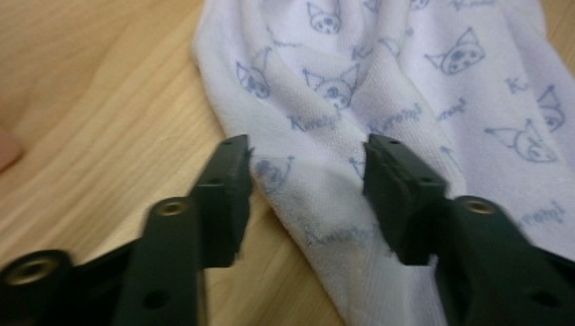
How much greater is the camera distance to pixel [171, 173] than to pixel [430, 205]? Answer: About 53 mm
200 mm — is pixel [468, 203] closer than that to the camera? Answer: Yep
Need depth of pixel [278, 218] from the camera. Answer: About 116 mm
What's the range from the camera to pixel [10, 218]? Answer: About 114 mm
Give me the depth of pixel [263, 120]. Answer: About 131 mm
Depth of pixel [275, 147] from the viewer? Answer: About 122 mm
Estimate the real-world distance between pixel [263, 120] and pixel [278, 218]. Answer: About 44 mm
